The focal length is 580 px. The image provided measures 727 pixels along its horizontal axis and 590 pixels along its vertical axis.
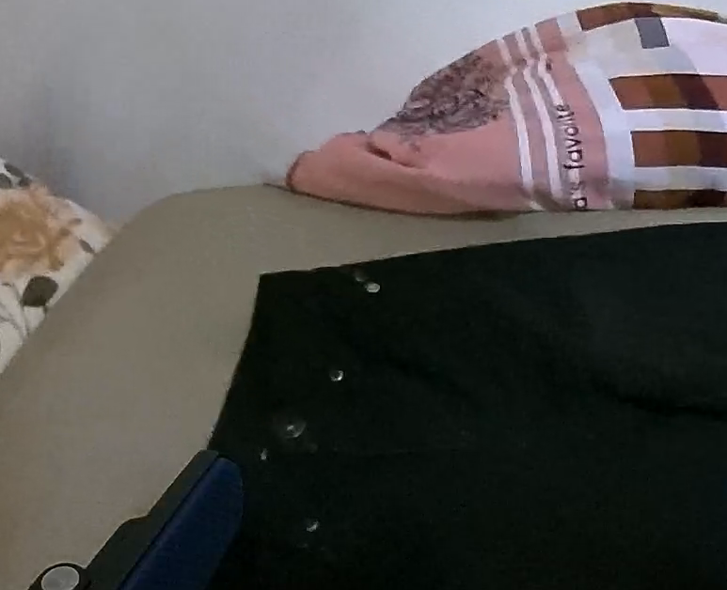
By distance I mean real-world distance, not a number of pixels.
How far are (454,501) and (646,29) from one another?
52.3 cm

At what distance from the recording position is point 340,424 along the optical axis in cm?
35.8

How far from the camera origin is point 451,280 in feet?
1.48

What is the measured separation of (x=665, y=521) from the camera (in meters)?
0.25

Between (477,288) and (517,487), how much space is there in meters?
0.18

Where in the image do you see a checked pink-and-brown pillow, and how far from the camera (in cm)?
(652, 121), 44.1 cm

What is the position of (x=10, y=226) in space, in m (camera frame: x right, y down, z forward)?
(-0.451, -0.080, 0.626)

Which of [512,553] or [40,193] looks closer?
[512,553]

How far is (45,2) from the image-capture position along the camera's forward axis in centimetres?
73.3

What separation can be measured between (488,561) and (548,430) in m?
0.09

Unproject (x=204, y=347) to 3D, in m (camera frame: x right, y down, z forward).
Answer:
(-0.137, 0.044, 0.479)

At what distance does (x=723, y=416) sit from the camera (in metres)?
0.29

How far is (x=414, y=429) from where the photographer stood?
338mm

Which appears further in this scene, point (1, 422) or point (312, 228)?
point (312, 228)

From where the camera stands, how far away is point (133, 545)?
0.09 meters

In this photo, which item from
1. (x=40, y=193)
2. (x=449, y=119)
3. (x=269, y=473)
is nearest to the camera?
(x=269, y=473)

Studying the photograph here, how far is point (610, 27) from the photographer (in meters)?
0.54

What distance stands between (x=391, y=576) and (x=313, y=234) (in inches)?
15.11
